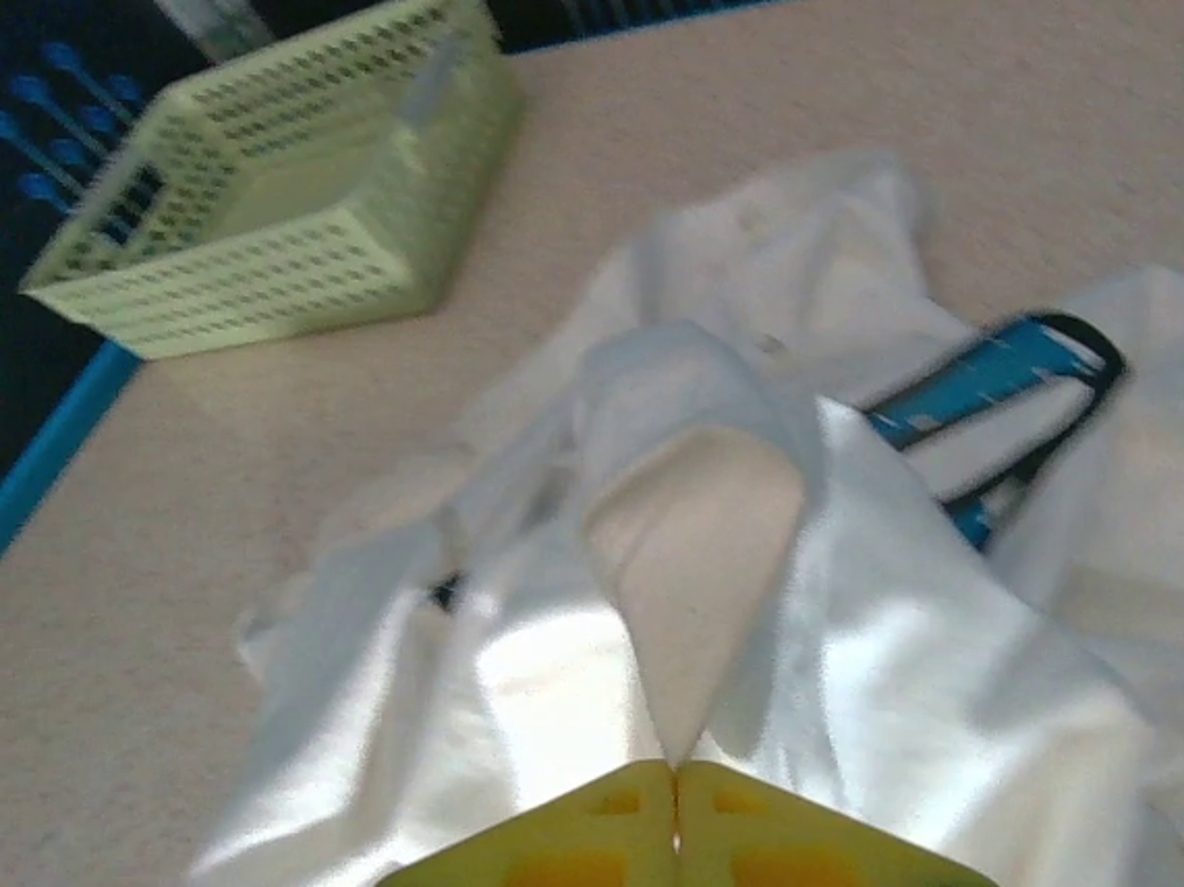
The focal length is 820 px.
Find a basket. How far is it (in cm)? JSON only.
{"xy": [312, 291], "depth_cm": 46.3}
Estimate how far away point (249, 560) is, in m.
0.42
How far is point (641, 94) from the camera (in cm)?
50.0
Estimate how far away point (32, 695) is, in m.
0.43
